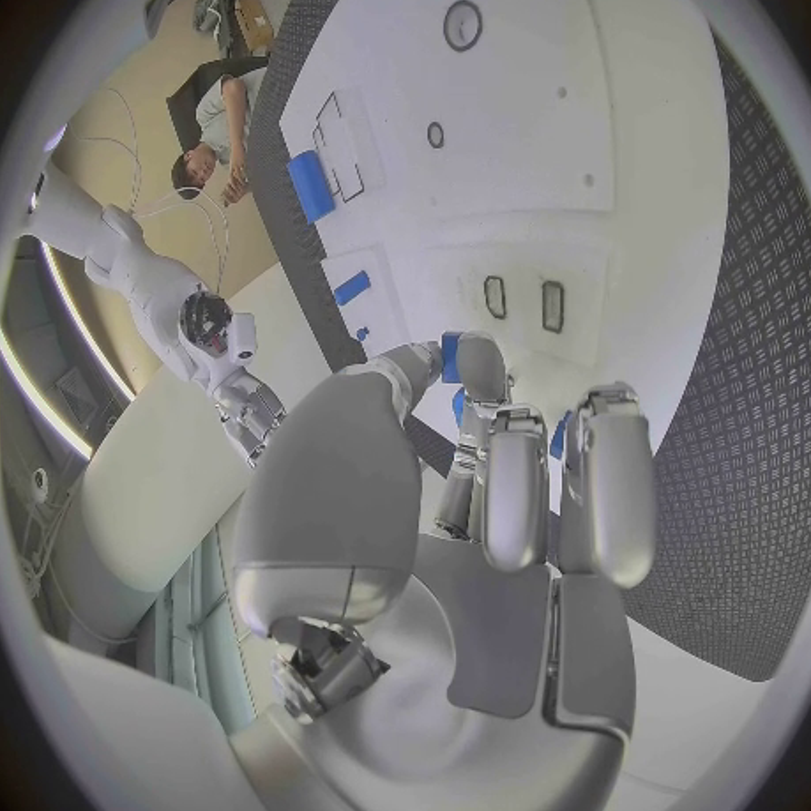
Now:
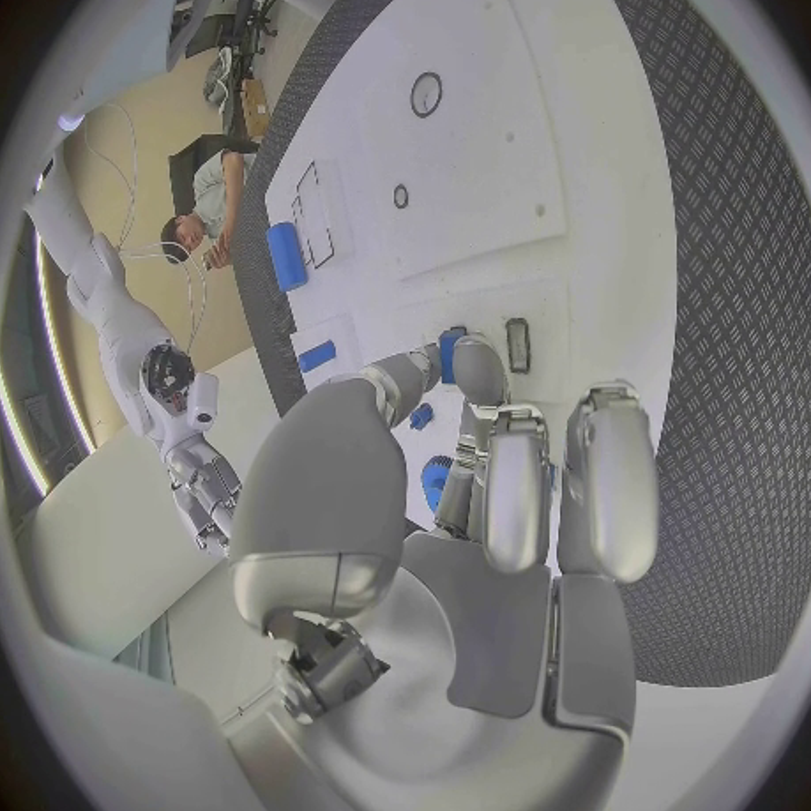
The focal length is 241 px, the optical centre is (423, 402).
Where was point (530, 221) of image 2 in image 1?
[577, 189]
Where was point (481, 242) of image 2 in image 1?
[523, 199]
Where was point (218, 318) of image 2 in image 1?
[241, 243]
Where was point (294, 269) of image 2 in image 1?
[320, 200]
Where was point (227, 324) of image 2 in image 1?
[250, 247]
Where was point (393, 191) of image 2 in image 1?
[426, 128]
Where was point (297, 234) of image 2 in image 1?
[320, 162]
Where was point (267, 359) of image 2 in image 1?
[299, 285]
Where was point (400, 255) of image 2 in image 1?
[435, 197]
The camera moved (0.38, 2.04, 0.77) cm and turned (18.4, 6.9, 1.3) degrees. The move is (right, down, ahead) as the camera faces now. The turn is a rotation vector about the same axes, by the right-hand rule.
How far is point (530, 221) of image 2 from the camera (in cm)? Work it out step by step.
Same point in image 1: (577, 189)
Lens distortion: too large to triangulate
Estimated depth ≈ 8.9 cm
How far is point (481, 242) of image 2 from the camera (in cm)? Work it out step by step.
Same point in image 1: (523, 199)
Lens distortion: too large to triangulate
Estimated depth ≈ 10.8 cm
